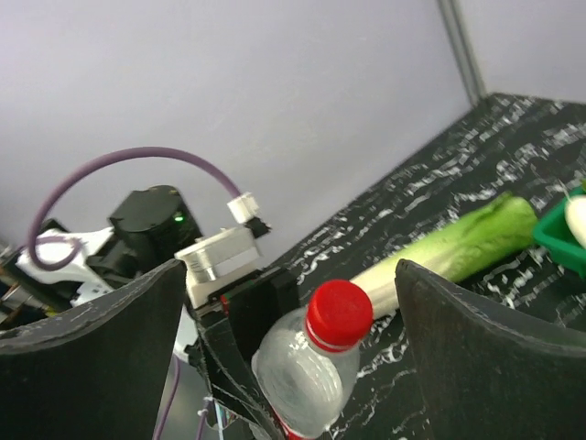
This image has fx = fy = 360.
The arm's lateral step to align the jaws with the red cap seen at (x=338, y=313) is 1in to the right.
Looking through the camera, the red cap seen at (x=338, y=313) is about 7in away.
